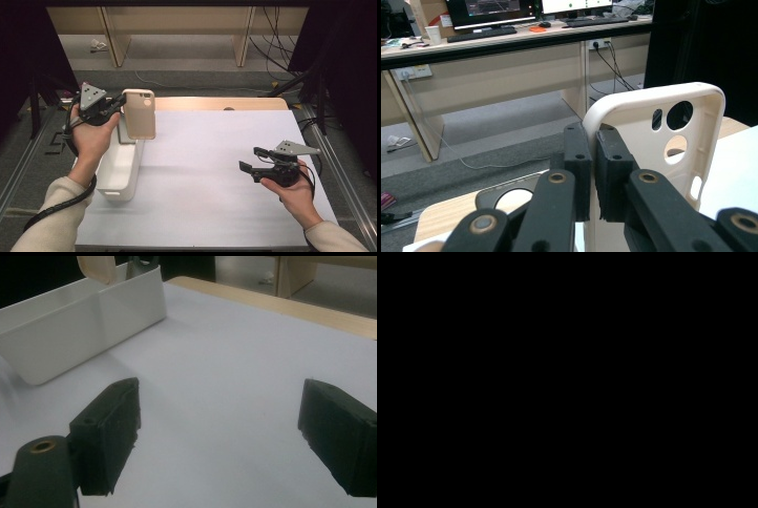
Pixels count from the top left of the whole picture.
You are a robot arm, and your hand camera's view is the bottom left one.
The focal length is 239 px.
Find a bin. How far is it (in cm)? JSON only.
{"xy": [77, 315], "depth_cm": 34.2}
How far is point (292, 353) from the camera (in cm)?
32.8
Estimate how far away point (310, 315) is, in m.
0.43
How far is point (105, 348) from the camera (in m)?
0.40
